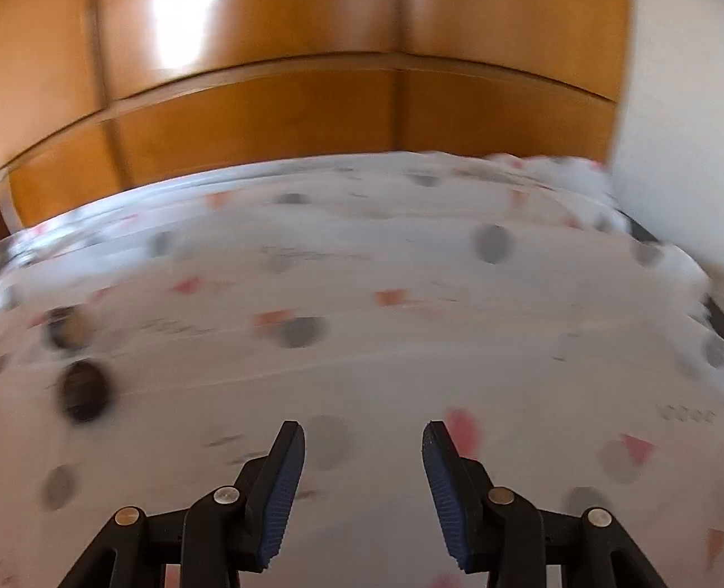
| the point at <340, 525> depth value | 4.7 inches |
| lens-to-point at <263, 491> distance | 2.8 inches |
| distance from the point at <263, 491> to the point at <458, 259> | 8.8 inches |
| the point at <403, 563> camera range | 4.2 inches |
